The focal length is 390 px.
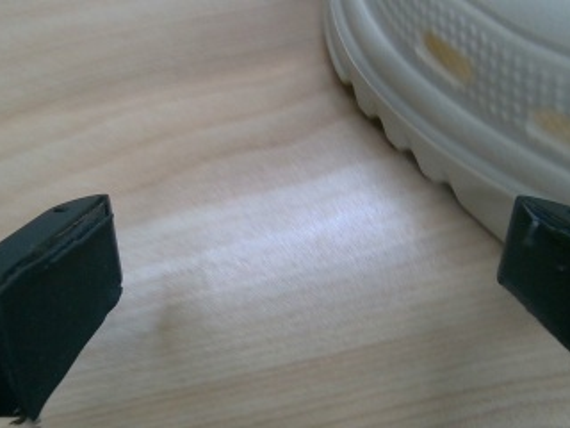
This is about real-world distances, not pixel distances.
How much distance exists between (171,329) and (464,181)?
97 millimetres

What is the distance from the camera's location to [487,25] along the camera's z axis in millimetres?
94

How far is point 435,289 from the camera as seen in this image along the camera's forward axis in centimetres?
11.8

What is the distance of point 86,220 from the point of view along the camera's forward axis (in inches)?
2.97

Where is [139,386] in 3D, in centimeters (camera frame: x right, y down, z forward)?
(-3.9, 4.7, 10.4)

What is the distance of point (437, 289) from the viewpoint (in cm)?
11.8

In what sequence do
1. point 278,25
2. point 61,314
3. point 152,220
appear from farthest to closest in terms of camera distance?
point 278,25
point 152,220
point 61,314

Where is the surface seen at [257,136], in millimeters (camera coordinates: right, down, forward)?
(-10, -27, 135)

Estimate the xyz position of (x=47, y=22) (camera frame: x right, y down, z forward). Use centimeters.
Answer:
(-9.2, -7.4, 14.8)

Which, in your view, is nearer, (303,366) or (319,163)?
(303,366)

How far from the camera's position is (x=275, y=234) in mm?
122

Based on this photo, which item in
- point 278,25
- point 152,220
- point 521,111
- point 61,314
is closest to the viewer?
point 61,314

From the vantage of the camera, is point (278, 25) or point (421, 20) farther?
point (278, 25)

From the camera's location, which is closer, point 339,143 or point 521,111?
point 521,111

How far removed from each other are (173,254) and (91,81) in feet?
0.24

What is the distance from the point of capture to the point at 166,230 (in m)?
0.12

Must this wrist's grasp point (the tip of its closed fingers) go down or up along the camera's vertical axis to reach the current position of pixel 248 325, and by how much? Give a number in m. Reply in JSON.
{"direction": "down", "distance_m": 0.026}

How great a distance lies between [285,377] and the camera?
0.11m

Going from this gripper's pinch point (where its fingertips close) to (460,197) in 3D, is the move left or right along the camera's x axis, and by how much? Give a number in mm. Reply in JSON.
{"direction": "right", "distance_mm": 46}

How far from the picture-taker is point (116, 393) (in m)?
0.10

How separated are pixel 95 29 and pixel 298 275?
123mm

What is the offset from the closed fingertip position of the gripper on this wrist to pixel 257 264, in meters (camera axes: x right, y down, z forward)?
(-0.019, 0.009, 0.006)

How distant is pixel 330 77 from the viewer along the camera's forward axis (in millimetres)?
145

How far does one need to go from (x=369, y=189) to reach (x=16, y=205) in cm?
11.4

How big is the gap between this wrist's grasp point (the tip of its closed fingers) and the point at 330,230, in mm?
12
